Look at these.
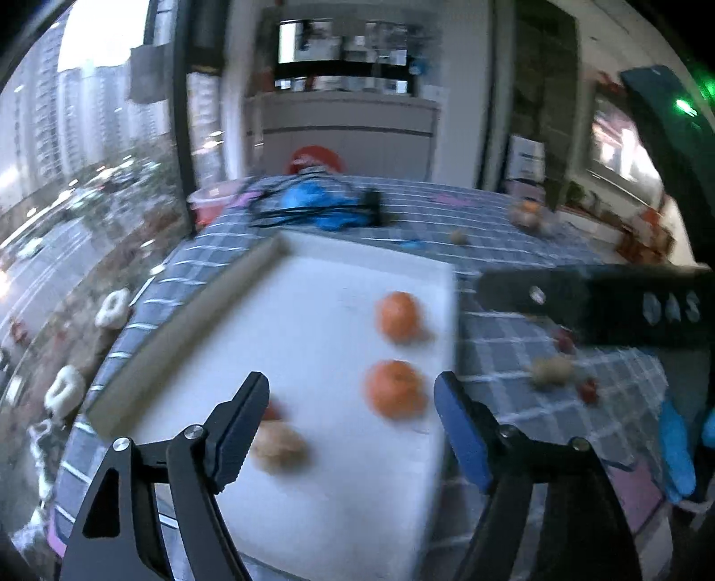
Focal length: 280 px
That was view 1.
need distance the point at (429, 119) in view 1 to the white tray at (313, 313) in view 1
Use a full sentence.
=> The 3D distance between the point at (429, 119) in view 1 and the white tray at (313, 313) in view 1 comes to 1633 mm.
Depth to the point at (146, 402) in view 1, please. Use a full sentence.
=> In camera coordinates, the point at (146, 402) in view 1 has a depth of 155 mm.
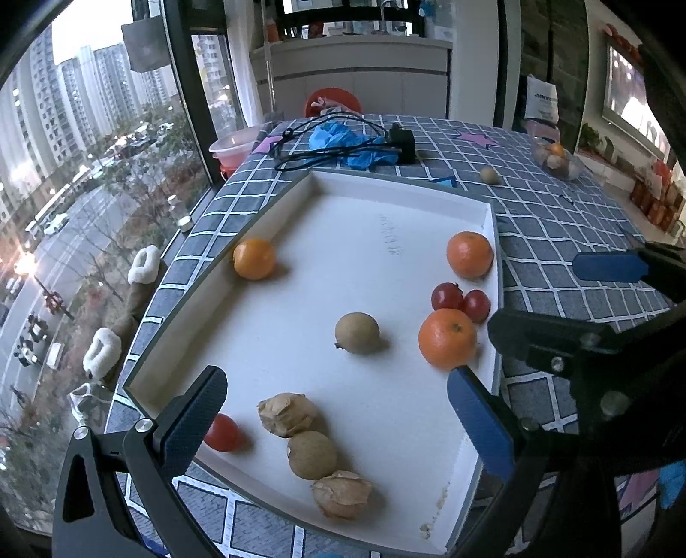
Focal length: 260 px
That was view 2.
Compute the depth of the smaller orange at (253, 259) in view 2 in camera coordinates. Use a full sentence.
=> The depth at the smaller orange at (253, 259) in view 2 is 197 mm.
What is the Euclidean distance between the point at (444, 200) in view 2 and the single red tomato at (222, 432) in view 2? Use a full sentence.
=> As the crow flies, the point at (444, 200) in view 2 to the single red tomato at (222, 432) in view 2 is 275 mm.
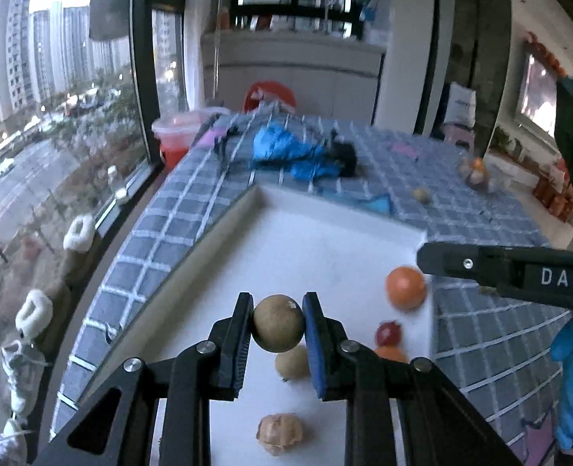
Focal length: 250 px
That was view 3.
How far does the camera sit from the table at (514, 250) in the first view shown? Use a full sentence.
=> From where the picture was taken, the table at (514, 250) in the first view shown is about 378 mm away.
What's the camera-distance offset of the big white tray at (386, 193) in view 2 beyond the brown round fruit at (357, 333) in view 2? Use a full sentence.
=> Measured from the camera, the big white tray at (386, 193) in view 2 sits behind the brown round fruit at (357, 333) in view 2 by 113 mm.
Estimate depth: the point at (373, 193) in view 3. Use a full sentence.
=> From the lens, the point at (373, 193) in view 3 is about 344 mm away.
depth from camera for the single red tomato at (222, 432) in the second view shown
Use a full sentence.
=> Seen from the camera, the single red tomato at (222, 432) in the second view shown lies at a depth of 123 mm.
